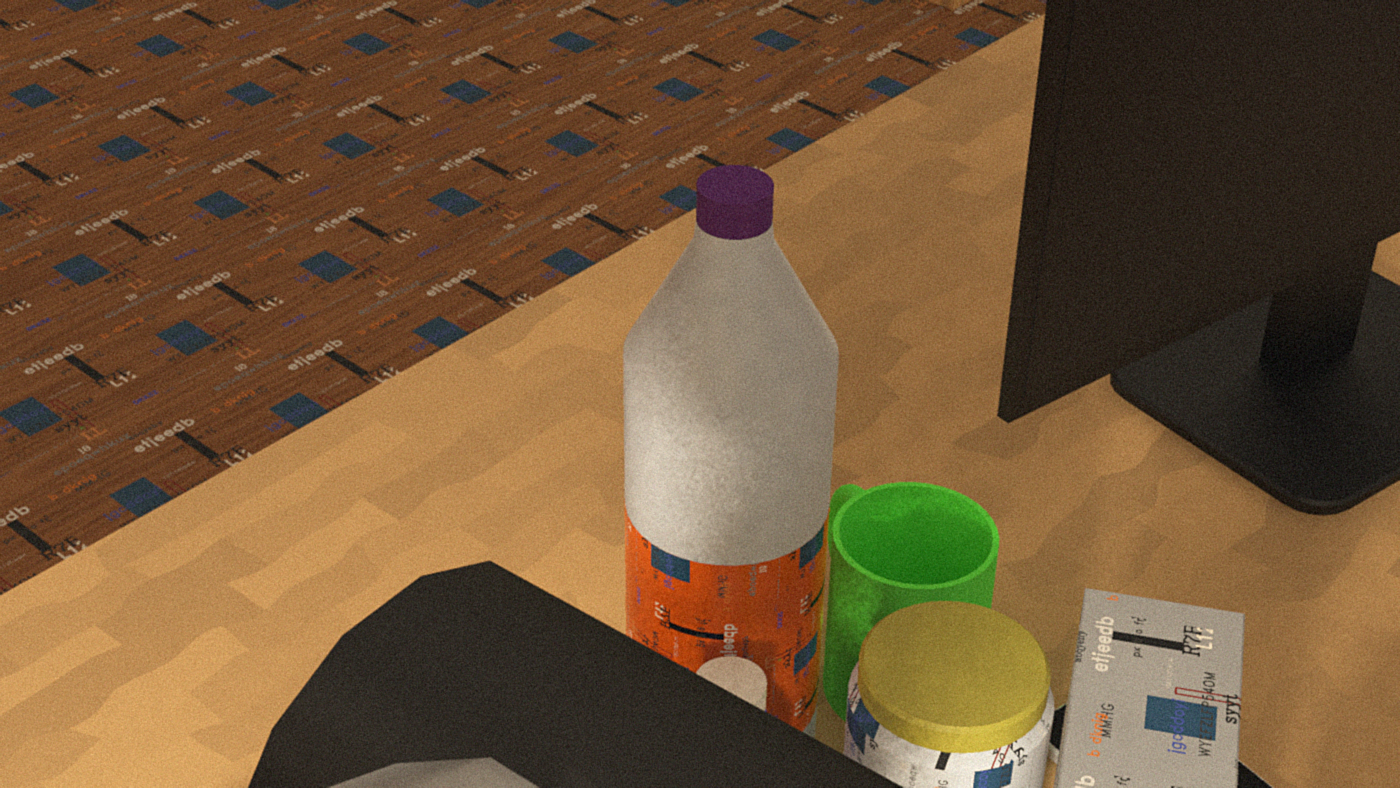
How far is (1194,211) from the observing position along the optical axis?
106.5cm

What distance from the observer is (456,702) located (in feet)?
1.400

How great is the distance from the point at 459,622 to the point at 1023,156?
1.075 meters

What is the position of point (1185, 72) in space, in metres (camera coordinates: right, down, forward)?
(0.229, -0.152, 1.002)

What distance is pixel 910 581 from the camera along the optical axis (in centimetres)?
104.9

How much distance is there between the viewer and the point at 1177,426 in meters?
1.204

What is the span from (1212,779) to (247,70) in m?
2.510

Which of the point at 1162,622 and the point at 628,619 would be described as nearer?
the point at 1162,622

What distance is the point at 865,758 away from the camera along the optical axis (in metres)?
0.887

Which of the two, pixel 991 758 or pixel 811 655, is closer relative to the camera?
pixel 991 758

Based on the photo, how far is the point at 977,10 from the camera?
3219 millimetres

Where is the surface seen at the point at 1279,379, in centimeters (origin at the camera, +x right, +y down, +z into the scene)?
(33.8, -0.8, 123.7)

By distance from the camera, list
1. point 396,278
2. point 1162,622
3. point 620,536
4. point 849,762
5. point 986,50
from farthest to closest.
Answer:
point 396,278, point 986,50, point 620,536, point 1162,622, point 849,762

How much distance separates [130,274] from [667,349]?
1.897 metres

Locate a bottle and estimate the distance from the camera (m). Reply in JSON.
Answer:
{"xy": [731, 452], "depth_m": 0.842}

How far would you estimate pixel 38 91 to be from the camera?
2975 millimetres

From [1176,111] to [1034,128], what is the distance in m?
0.092

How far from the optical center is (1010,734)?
0.862 m
